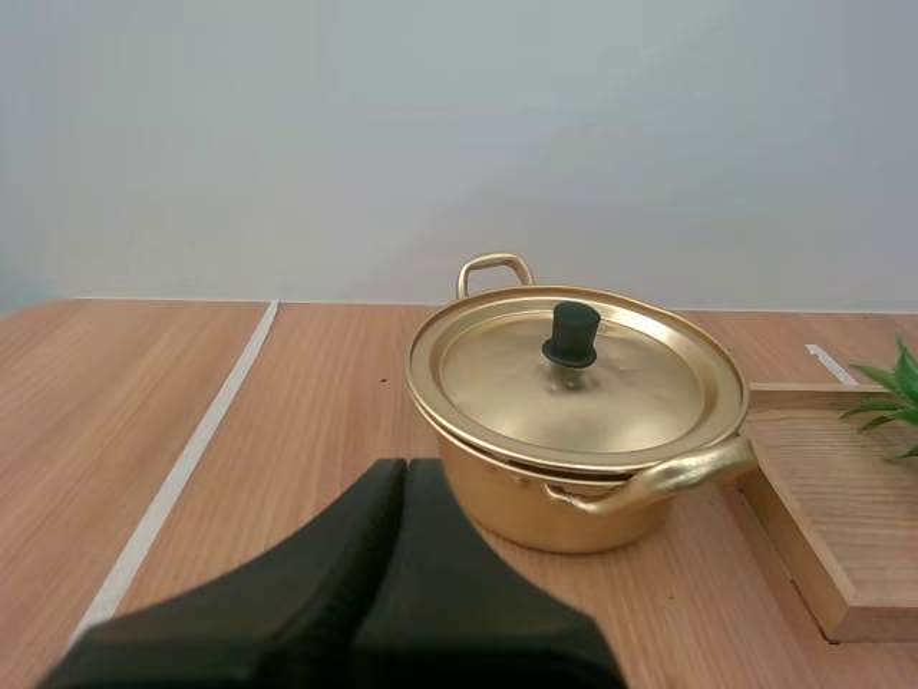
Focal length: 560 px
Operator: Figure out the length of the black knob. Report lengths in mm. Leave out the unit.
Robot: 31
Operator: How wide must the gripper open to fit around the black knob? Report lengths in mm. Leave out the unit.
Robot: 21
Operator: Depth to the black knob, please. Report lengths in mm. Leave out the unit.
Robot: 269
